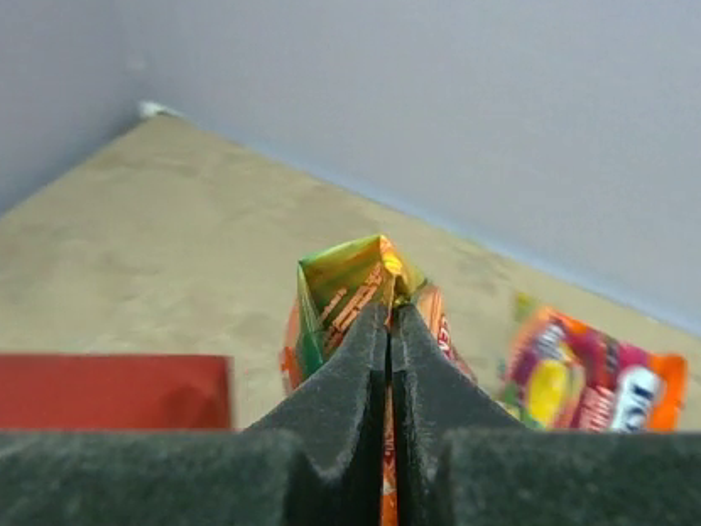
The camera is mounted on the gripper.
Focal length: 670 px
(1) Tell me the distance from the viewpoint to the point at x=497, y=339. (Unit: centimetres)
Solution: Approximately 67.9 cm.
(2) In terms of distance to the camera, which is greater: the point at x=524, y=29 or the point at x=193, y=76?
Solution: The point at x=193, y=76.
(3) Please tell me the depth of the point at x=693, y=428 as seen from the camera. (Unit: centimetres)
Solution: Approximately 61.0 cm.
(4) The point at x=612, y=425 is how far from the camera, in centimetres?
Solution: Approximately 50.5 cm.
